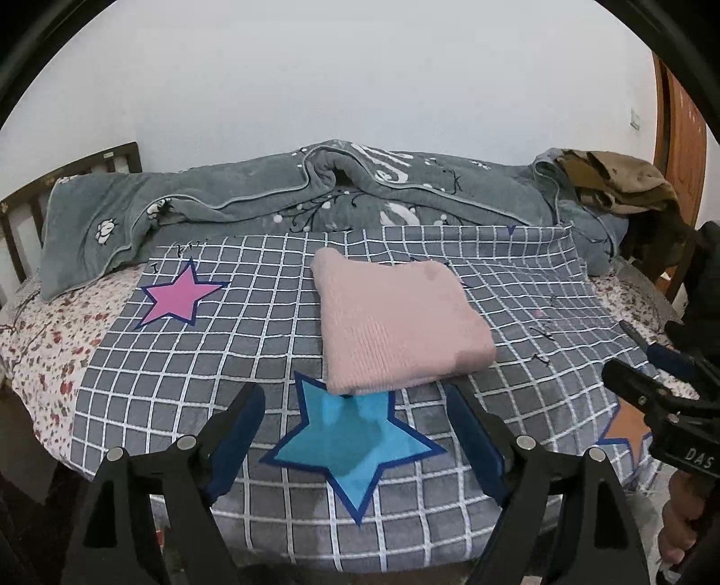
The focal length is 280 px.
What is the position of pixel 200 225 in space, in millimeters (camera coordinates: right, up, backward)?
(-349, 195, -526)

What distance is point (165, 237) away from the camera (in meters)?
0.504

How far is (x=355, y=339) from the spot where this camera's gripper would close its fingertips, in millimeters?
153

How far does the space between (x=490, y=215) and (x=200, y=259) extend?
2.094 feet

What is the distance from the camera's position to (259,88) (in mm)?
670

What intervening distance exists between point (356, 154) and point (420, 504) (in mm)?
643

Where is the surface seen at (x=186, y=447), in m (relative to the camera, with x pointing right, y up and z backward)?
(-0.054, -0.043, -0.068)

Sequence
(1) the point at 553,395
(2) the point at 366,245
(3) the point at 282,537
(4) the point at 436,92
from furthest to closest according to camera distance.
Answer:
1. (4) the point at 436,92
2. (2) the point at 366,245
3. (1) the point at 553,395
4. (3) the point at 282,537

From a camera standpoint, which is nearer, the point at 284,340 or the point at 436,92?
the point at 284,340

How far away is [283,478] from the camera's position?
22.3 cm

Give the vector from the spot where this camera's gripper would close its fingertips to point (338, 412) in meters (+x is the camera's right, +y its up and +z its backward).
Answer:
(-0.018, -0.066, -0.138)

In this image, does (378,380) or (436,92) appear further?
(436,92)

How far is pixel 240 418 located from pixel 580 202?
0.848m

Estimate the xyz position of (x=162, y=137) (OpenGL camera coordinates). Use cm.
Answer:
(-77.3, 70.2, -72.9)

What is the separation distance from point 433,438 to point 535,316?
29.8cm

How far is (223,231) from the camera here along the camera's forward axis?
0.534 metres

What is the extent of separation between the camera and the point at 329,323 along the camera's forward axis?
1.002 feet

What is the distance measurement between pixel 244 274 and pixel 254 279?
0.026 metres

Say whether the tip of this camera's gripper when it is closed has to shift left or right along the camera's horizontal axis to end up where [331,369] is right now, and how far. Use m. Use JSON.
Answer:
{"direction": "left", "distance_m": 0.025}

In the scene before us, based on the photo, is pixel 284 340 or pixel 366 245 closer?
pixel 284 340

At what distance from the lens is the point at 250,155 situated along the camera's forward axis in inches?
32.70

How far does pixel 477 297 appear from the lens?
45.3cm

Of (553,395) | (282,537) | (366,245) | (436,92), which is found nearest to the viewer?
(282,537)

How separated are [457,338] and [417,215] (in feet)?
1.280

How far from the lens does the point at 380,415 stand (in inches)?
10.49

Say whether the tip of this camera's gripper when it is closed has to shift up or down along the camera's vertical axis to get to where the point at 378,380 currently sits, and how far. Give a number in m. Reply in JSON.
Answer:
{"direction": "down", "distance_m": 0.031}

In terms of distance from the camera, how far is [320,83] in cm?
67.5
